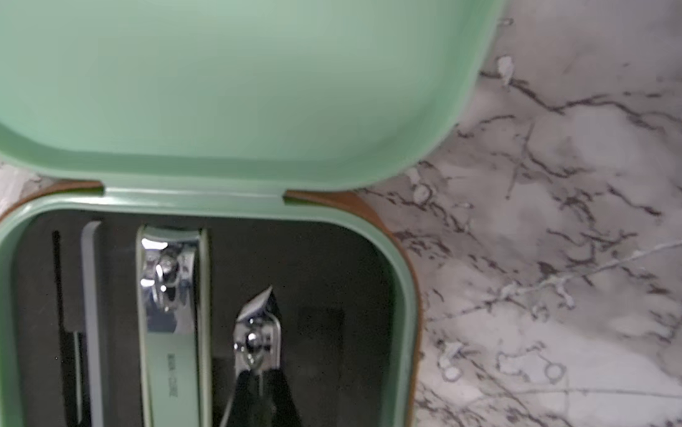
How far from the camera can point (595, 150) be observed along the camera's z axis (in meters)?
0.125

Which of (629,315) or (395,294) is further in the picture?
(629,315)

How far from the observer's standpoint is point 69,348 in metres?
0.105

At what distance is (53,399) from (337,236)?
88 mm

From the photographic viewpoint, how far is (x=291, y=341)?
112 millimetres

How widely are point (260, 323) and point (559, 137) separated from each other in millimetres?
91

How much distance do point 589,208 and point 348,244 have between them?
0.070 m

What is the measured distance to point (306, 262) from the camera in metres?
0.105

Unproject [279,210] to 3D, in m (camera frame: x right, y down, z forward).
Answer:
(-0.014, -0.001, 0.092)

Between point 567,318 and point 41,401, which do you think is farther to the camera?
point 567,318

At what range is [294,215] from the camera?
0.307 feet

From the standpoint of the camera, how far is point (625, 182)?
129mm

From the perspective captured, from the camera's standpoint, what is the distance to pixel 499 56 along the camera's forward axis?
11.4cm

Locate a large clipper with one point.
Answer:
(175,367)

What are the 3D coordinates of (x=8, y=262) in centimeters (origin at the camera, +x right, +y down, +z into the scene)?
(-8.4, 1.2, 9.5)

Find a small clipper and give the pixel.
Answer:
(255, 328)

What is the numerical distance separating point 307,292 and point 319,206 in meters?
0.024

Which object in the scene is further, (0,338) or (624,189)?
(624,189)

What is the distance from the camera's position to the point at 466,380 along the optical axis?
0.458 feet
